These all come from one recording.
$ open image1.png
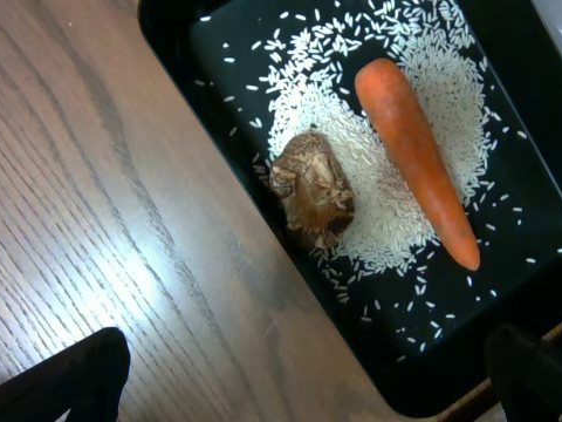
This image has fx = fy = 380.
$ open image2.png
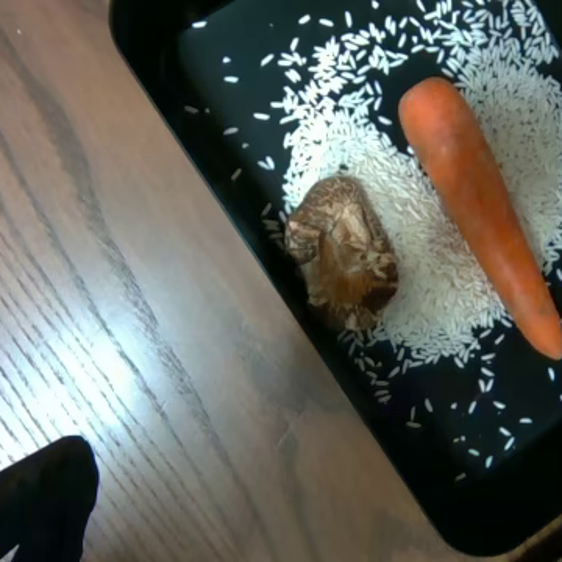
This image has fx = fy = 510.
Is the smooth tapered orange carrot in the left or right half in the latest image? Right
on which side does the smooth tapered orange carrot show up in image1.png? Right
